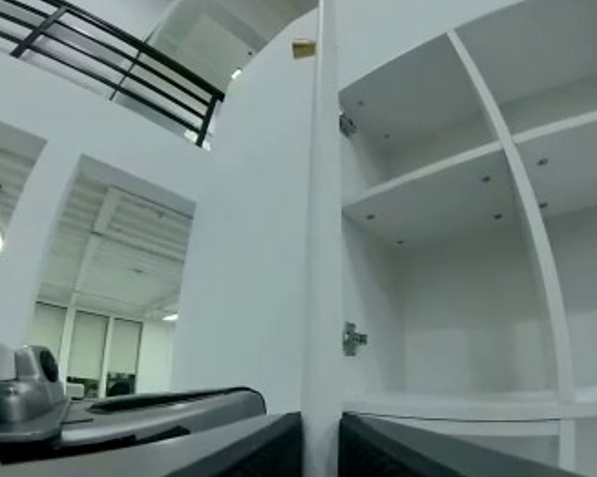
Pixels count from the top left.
[request] What's the range from the camera to the spot at pixel column 336, row 382? Give it in cm. A rough figure will do.
[reply] 10
[request] Tell me the distance from the camera to the spot at pixel column 260, row 333. Give it in cm. A rough figure will do.
[reply] 88
[request] What's the camera depth reading for the spot at pixel column 176, row 256? Give it in cm. A rough figure will do.
[reply] 285
[request] The spot at pixel column 152, row 218: how much farther than the spot at pixel column 362, row 59? Give it in cm. A rough figure will do.
[reply] 120
[request] What depth would a depth sensor at the camera report for the spot at pixel column 473, row 222? Give it in cm. A rough figure will do.
[reply] 45
[request] What's the camera depth reading for the spot at pixel column 176, row 77? Give it in cm. A rough figure will do.
[reply] 231
[request] How far is it from the spot at pixel column 152, row 218 over to the spot at pixel column 362, row 59? Give it in cm. A rough figure will do.
[reply] 196
